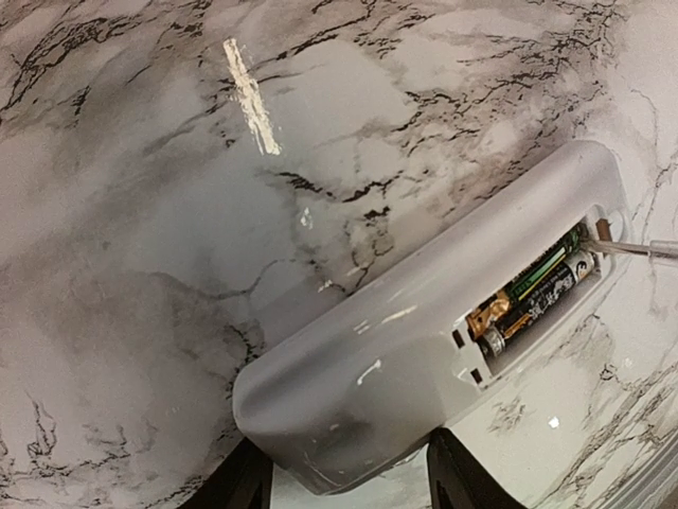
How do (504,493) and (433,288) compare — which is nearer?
(504,493)

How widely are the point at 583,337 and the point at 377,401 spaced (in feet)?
0.309

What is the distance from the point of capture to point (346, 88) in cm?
8.3

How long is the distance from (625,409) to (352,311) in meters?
0.171

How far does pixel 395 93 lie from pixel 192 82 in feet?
0.170

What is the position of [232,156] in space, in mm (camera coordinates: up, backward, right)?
(25, -81, -27)

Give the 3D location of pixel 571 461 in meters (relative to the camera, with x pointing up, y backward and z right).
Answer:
(-0.099, -0.134, 0.112)

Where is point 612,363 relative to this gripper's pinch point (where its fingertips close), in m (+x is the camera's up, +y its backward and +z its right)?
(0.007, -0.033, 0.119)

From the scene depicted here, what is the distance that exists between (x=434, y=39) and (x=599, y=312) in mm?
116

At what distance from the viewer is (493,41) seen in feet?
0.291

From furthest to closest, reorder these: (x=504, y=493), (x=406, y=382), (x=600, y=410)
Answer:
1. (x=600, y=410)
2. (x=406, y=382)
3. (x=504, y=493)

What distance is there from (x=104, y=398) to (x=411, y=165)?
0.359 ft

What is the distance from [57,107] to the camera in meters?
0.067

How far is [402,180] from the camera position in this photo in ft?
0.297

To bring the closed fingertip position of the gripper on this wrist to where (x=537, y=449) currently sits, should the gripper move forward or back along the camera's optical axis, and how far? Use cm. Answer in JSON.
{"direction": "forward", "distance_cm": 3.1}

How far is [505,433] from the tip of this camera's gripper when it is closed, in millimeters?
66

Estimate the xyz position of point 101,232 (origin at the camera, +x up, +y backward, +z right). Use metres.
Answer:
(0.007, -0.076, -0.062)

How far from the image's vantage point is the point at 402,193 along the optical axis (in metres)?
0.091

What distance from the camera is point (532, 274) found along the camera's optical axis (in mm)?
82

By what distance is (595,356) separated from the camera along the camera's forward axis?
0.122 meters

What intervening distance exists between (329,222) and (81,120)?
7.2 cm

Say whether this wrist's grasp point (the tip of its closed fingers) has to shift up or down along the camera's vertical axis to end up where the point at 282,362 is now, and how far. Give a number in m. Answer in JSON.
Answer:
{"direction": "up", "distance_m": 0.029}

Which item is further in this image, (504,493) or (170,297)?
(170,297)

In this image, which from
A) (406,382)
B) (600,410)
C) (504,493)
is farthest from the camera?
(600,410)

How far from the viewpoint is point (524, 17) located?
3.51 inches

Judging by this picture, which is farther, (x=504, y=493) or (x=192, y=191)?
(x=192, y=191)

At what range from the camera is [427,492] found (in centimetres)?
11.4
